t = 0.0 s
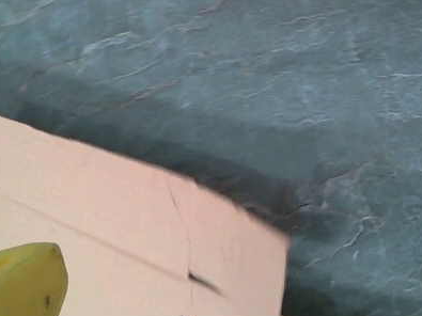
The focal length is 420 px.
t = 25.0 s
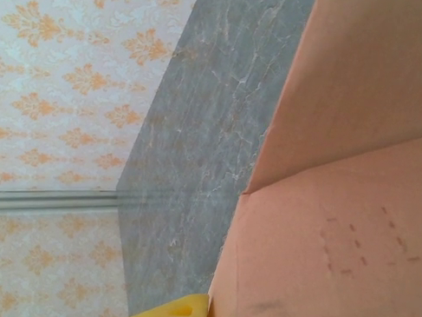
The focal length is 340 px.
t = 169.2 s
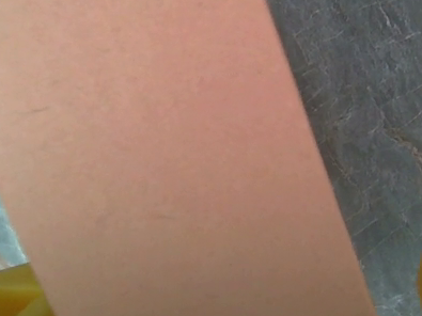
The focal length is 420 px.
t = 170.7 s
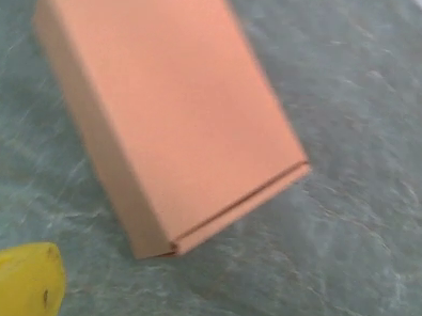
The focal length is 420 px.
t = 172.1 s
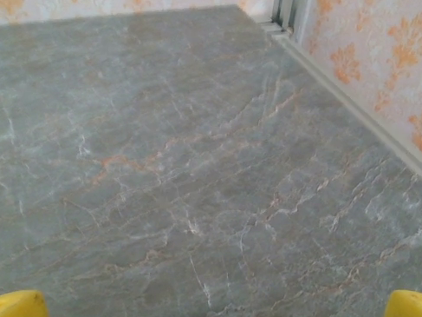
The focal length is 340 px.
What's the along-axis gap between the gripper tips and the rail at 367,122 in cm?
Looks like 20.9 centimeters.

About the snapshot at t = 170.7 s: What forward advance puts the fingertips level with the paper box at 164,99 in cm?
Close to 13.3 centimeters.

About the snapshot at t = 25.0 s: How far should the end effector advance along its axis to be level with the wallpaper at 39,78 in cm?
37.4 centimeters along the approach axis.

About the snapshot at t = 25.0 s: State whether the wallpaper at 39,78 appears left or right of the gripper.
Confirmed: left.

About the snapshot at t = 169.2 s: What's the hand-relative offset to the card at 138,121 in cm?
1.6 centimeters left, 4.9 centimeters up and 2.4 centimeters back in the hand's frame.

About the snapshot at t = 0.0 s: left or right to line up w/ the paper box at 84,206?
It's left for the paper box at 84,206.

